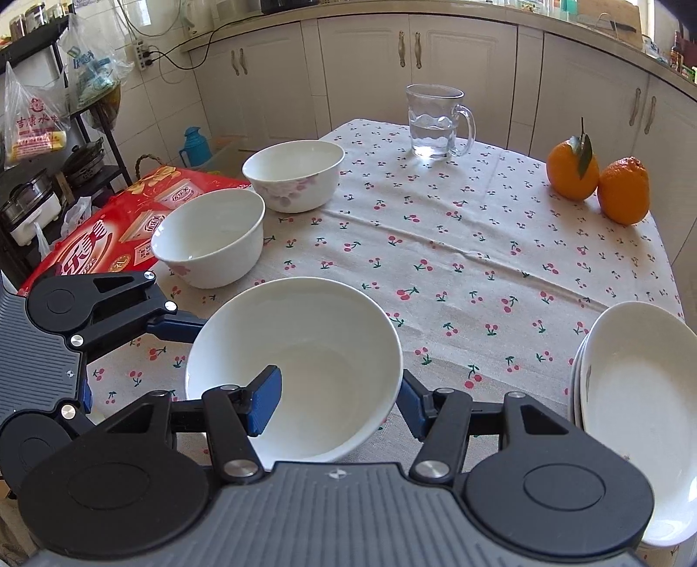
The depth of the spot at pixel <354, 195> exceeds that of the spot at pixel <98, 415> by 164 millimeters.
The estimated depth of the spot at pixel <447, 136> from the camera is 381 millimeters.
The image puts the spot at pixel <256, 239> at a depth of 260 millimeters.
